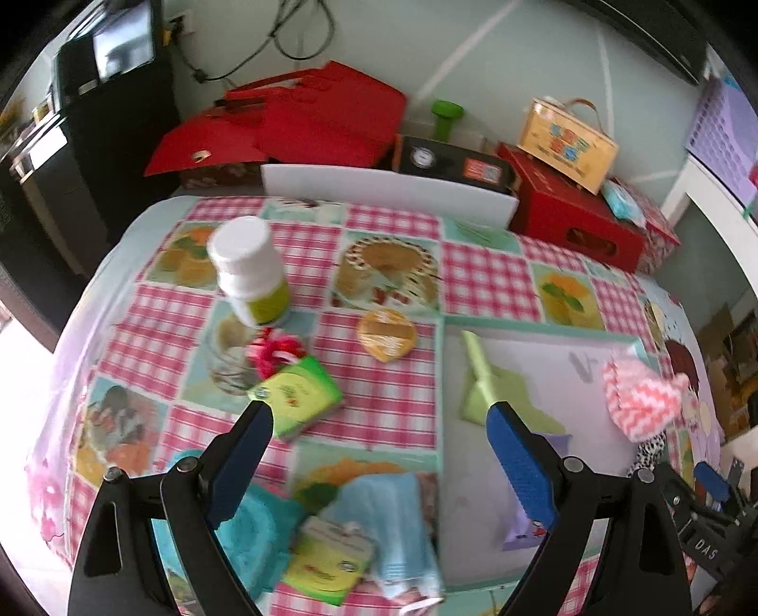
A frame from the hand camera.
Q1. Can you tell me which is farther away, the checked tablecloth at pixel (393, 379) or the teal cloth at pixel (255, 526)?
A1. the checked tablecloth

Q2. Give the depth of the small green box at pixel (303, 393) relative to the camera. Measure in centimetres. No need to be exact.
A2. around 21 cm

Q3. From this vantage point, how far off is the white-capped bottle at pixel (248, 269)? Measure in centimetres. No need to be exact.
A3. around 20 cm

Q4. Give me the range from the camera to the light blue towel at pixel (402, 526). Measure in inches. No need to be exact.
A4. around 6 in

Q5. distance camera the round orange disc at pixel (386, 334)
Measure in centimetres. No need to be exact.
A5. around 26 cm

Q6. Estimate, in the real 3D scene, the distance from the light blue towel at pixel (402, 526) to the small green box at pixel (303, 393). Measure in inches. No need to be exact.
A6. around 5 in

